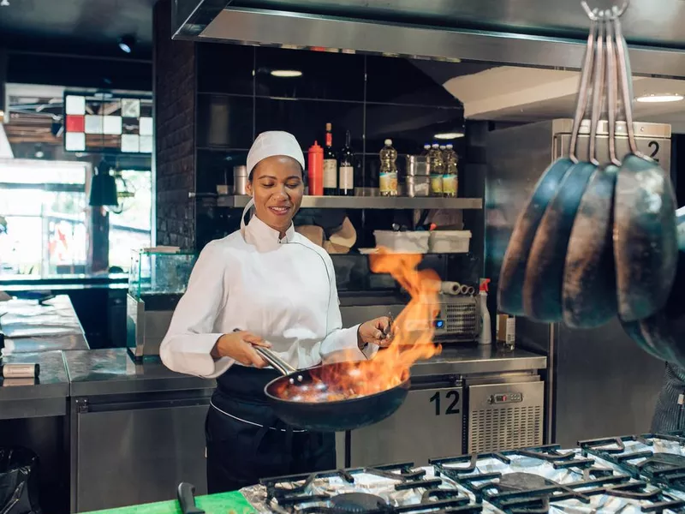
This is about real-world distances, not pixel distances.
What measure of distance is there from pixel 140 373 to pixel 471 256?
2296 mm

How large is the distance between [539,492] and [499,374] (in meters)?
2.42

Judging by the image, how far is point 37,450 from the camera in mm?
3549

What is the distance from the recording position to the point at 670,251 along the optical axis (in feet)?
3.26

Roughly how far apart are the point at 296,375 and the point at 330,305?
607 mm

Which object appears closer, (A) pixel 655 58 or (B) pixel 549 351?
(A) pixel 655 58

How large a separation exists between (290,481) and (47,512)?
7.46ft

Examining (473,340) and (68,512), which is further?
(473,340)

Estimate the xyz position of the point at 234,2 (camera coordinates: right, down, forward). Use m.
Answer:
(-0.21, -0.50, 1.46)

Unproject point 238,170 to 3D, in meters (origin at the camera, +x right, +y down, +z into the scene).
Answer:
(-0.60, -0.50, 4.24)

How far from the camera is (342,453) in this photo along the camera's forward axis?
3.69m

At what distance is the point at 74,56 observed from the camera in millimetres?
7273

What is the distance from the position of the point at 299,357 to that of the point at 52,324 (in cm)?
314

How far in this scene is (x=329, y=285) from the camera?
2613mm

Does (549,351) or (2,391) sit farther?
(549,351)

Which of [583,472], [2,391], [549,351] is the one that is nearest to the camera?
[583,472]

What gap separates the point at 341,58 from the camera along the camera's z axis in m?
4.65

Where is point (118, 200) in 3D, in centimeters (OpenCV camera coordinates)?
(-232, -58, 764)

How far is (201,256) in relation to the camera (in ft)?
8.09

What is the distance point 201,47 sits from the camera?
14.0ft

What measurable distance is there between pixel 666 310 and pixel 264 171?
1.57 metres

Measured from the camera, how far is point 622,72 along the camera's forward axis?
106cm

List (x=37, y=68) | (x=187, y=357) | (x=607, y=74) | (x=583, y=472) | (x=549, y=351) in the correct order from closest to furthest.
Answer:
1. (x=607, y=74)
2. (x=583, y=472)
3. (x=187, y=357)
4. (x=549, y=351)
5. (x=37, y=68)
